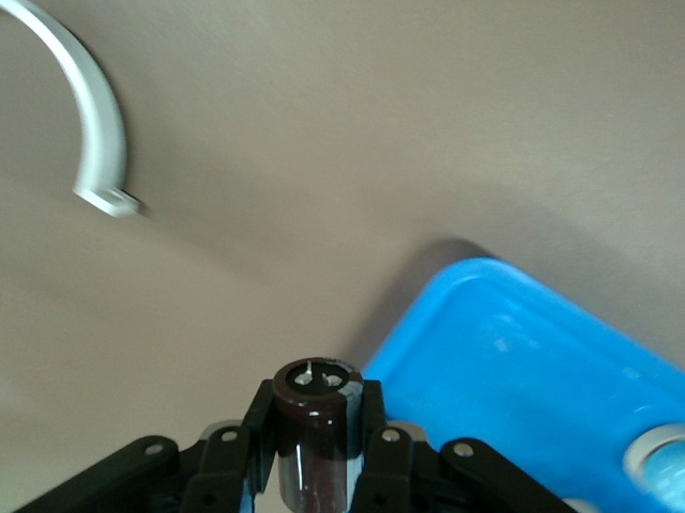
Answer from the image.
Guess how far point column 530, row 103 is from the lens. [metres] Around 0.258 metres.
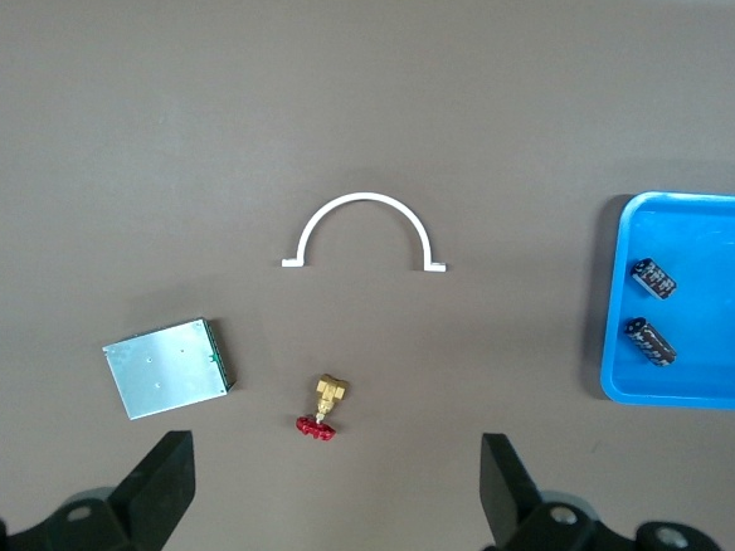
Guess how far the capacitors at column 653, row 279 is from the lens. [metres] Around 0.590 metres.
